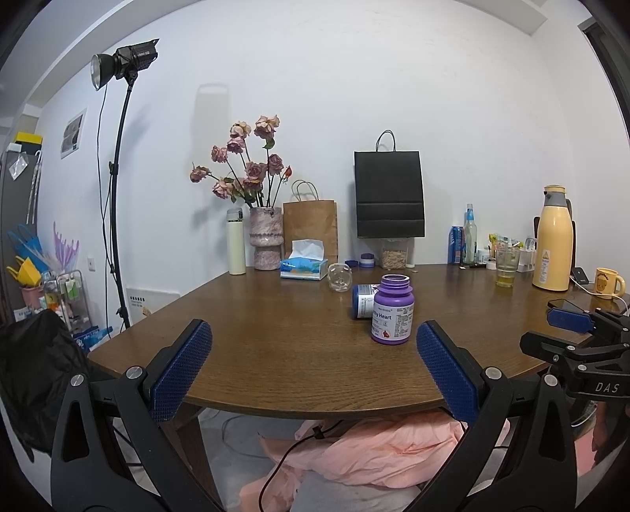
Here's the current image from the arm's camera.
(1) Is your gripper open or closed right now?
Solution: The gripper is open.
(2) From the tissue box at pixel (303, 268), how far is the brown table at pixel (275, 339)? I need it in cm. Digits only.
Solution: 35.5
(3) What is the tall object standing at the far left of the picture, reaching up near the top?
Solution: It is a black lamp on a tall stand.
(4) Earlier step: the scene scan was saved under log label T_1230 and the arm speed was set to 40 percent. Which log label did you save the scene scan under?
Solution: T_1230
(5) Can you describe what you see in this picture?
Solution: A brown table against a white wall holds a vase of flowers, paper bags, bottles, a tissue box and a yellow thermos, with black gripper jaws with blue pads in the foreground.
